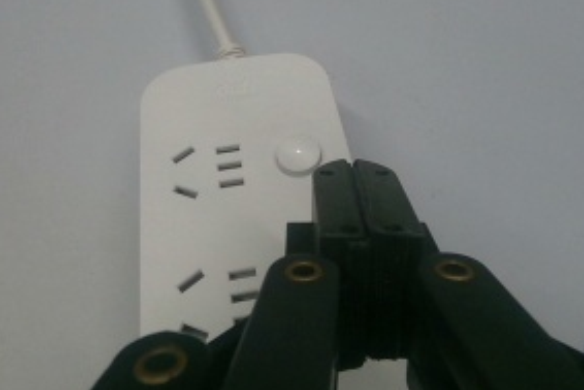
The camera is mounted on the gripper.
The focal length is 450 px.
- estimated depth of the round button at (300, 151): 6 inches
